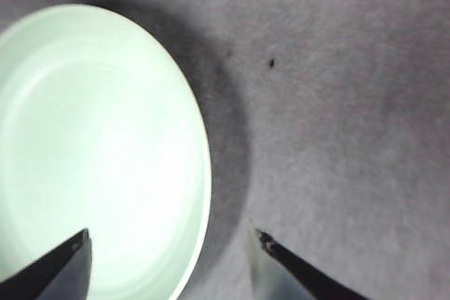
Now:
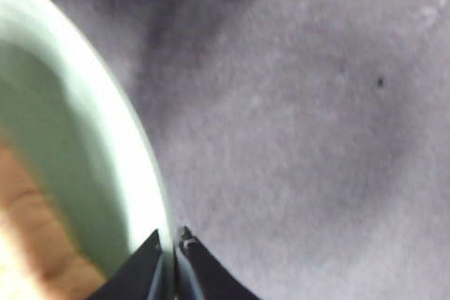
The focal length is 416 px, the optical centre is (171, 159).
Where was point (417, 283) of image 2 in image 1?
hidden
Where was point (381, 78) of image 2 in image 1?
[272, 58]
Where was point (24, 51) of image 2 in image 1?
out of view
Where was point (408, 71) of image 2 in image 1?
[300, 45]
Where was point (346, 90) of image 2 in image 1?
[237, 77]
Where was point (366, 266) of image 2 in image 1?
hidden
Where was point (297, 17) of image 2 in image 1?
out of view
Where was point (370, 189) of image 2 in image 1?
[275, 189]
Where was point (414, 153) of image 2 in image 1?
[317, 142]
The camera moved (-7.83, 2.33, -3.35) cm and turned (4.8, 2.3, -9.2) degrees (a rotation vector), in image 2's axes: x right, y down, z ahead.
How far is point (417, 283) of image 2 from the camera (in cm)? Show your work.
Match in image 1: hidden, so can't triangulate
Estimated depth: about 23.7 cm
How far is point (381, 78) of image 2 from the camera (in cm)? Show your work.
Match in image 1: (272, 58)
Lens distortion: small
Without the rotation = (272, 58) rotated by (-4.8, -2.3, 9.2) degrees = (265, 110)
Parallax in x = 265 - 381 = -116 px
Pixels from centre = 265 - 171 = 94 px
Depth = (focal length * move right - pixels from centre * move ahead) / parallax = (416 * (-7.83) - 94 * (-3.35)) / (-116) = (-3257.28 - (-314.9)) / (-116) = -2942.38 / (-116) = 25.4 cm
